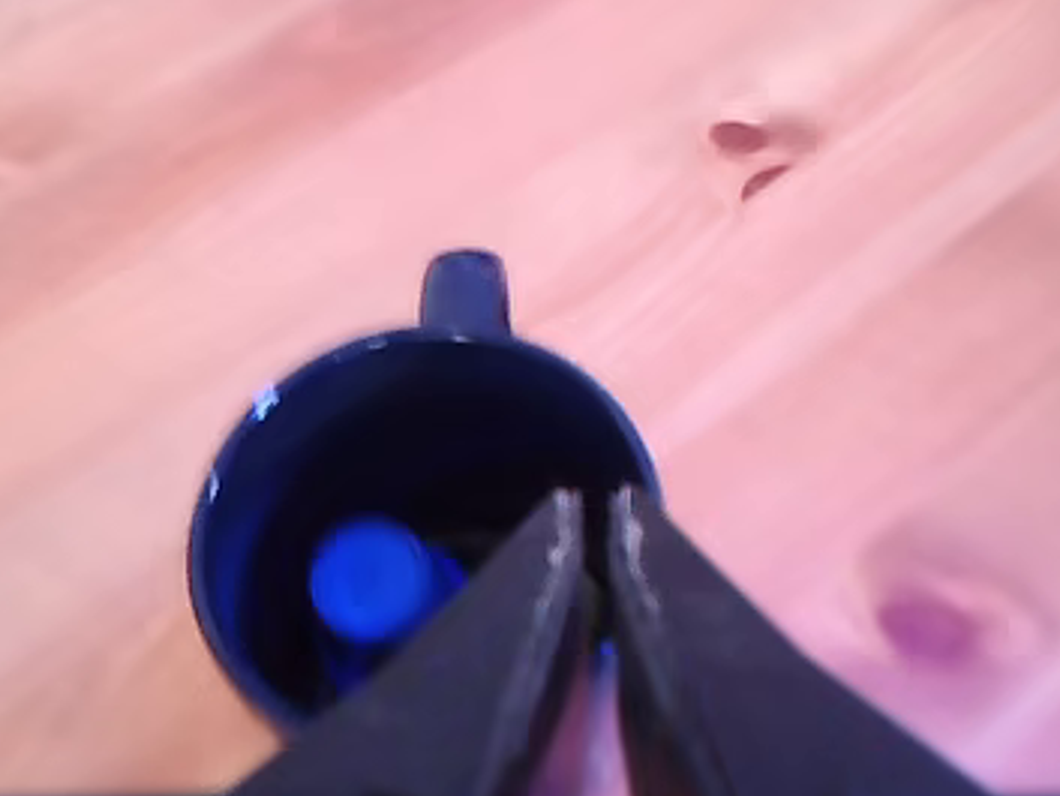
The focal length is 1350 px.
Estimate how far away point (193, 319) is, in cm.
36.6
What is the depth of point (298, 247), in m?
0.379
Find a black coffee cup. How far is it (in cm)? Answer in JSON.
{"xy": [430, 431], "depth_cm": 27.7}
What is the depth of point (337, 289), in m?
0.370
